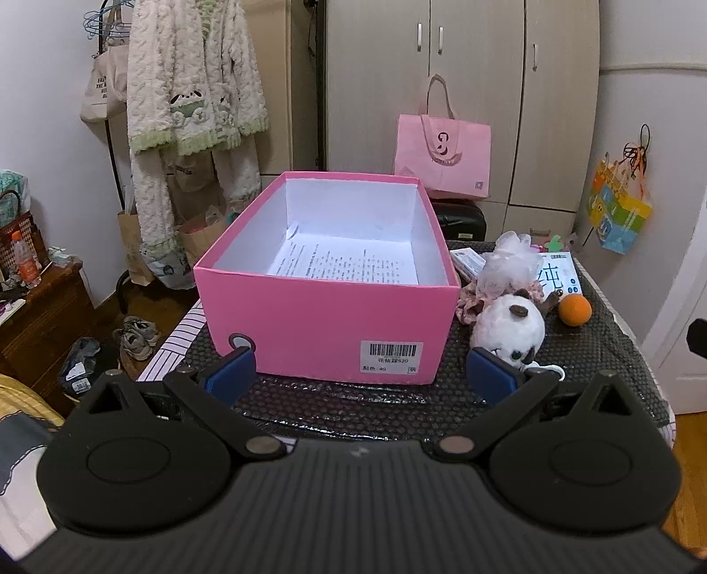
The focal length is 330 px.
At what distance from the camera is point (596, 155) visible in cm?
100.5

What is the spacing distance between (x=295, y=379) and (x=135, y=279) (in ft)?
4.51

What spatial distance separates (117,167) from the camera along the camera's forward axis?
1.13 metres

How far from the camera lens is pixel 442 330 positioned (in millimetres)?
254

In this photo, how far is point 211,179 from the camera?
4.272 ft

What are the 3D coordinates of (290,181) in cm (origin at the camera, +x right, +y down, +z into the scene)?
(-10.2, -14.1, 48.7)

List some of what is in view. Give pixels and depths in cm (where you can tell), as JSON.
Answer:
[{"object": "white mesh bath puff", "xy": [510, 260]}, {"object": "orange sponge", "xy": [574, 309], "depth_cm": 33.5}, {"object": "open box", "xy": [327, 304], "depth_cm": 25.4}, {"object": "table", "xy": [353, 401], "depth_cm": 27.3}, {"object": "white plush panda", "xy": [509, 329], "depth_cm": 26.5}, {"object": "wipes pack", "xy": [556, 273], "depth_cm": 38.1}]

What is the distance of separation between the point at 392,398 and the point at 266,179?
4.075 feet

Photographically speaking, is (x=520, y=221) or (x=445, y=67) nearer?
(x=445, y=67)

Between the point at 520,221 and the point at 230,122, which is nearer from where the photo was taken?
the point at 230,122

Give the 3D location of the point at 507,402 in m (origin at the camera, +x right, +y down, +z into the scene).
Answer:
(0.039, 0.033, 0.074)

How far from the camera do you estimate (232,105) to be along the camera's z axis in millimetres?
998

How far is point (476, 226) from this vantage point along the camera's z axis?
1006 millimetres

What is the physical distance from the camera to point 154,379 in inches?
10.60

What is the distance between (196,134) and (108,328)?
39.60 inches

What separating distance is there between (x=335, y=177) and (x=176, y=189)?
47.09 inches

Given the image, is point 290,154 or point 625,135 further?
point 290,154

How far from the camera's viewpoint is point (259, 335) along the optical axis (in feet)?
0.91
